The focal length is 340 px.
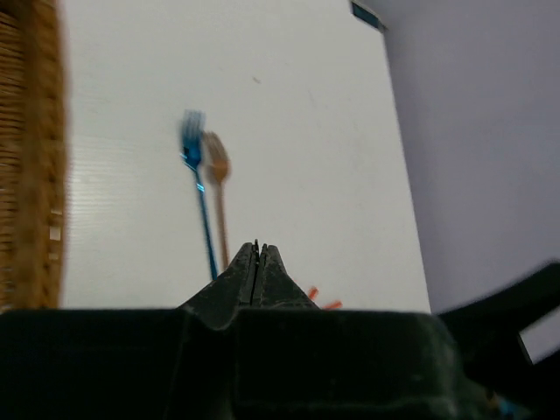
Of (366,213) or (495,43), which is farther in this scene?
(495,43)

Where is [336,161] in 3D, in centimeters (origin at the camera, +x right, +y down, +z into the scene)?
(10.0, -8.2, 54.6)

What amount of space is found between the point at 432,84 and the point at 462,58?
0.068 m

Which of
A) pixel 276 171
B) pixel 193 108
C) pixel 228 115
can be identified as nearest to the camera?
pixel 193 108

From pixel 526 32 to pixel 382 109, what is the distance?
0.262 m

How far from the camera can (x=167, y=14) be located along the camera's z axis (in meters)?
0.367

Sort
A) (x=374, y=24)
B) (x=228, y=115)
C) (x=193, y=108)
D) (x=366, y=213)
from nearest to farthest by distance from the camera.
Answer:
(x=193, y=108), (x=228, y=115), (x=366, y=213), (x=374, y=24)

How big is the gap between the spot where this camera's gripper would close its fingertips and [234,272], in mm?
43

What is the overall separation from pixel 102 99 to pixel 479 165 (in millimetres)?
656

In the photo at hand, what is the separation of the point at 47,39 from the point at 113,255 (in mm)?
170

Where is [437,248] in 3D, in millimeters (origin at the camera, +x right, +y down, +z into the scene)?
(349, 76, 730)

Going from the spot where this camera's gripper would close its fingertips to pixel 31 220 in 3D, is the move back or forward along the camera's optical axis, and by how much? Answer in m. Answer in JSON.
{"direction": "forward", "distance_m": 0.065}

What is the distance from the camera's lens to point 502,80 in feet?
2.036

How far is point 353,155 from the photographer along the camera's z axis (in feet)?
1.917

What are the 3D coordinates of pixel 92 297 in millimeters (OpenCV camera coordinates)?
(-150, 70, 282)

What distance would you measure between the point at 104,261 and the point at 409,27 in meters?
0.758

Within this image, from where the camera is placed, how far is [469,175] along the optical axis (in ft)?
2.209

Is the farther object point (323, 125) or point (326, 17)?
point (326, 17)

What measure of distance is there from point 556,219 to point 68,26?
0.747m

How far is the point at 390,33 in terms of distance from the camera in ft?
2.494

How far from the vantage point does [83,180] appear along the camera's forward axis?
28.9cm

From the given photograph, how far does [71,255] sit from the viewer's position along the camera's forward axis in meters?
0.276

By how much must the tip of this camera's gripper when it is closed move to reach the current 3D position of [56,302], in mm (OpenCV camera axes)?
(-134, 40, 69)

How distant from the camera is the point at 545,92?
0.580 metres

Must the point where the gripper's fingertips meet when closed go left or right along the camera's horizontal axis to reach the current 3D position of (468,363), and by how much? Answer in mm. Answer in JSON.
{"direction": "right", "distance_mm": 126}

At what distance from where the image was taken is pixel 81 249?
0.925 ft

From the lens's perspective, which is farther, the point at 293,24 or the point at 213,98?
the point at 293,24
